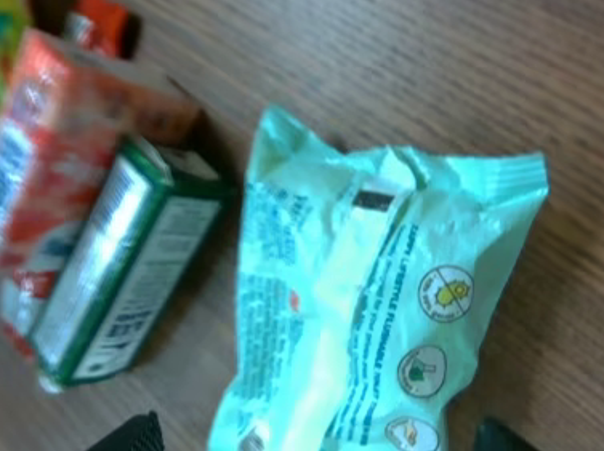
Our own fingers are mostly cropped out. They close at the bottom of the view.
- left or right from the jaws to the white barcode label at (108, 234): left
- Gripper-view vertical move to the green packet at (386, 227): up
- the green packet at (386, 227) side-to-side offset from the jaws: right by 1.7 cm
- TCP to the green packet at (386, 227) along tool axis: 4.1 cm
